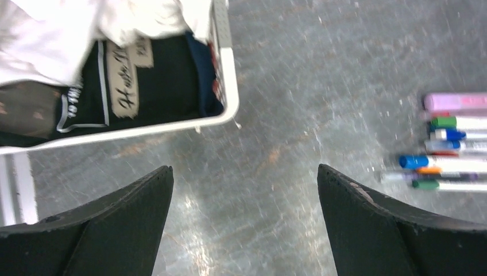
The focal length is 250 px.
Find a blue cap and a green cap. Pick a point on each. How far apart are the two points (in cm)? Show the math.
Blue cap: at (411, 162), depth: about 30.7 cm
Green cap: at (441, 122), depth: about 32.5 cm
Offset across the image: about 7.4 cm
Depth offset = 32.5 - 30.7 = 1.8 cm
Total distance = sqrt(offset across the image^2 + depth offset^2) = sqrt(7.4^2 + 1.8^2) = 7.6 cm
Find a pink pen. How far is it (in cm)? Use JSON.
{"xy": [440, 102], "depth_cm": 32.4}
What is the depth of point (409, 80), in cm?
34.0
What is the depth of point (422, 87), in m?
0.342
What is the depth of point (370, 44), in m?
0.334
